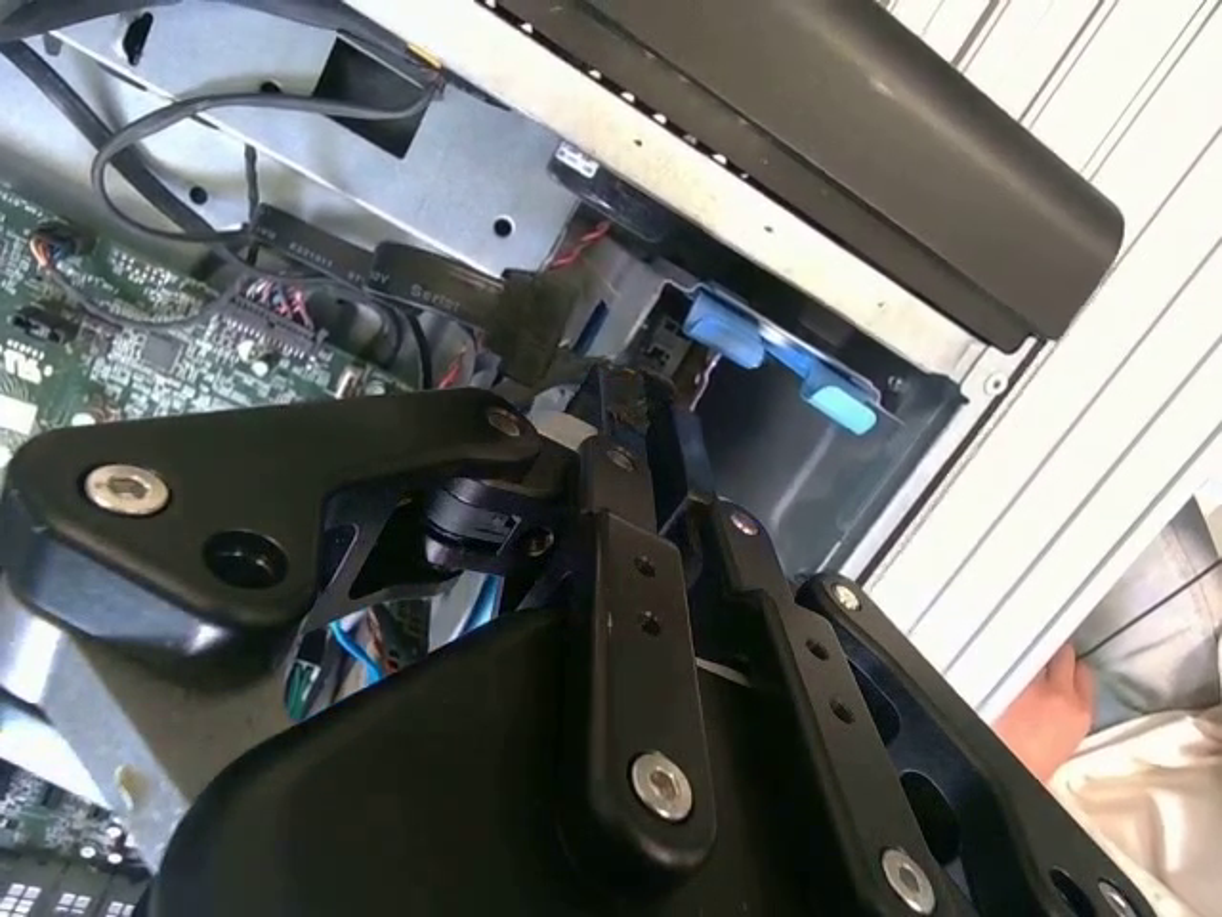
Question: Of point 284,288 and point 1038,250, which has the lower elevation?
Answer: point 284,288

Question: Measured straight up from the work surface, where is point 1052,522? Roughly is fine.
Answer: 0 mm

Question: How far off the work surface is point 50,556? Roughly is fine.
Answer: 234 mm

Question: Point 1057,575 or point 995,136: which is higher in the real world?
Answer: point 995,136

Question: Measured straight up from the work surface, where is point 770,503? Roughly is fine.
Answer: 117 mm

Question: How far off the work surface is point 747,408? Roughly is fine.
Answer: 80 mm

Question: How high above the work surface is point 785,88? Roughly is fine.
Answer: 164 mm

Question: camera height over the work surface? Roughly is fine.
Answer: 295 mm

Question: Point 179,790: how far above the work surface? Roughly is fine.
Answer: 245 mm

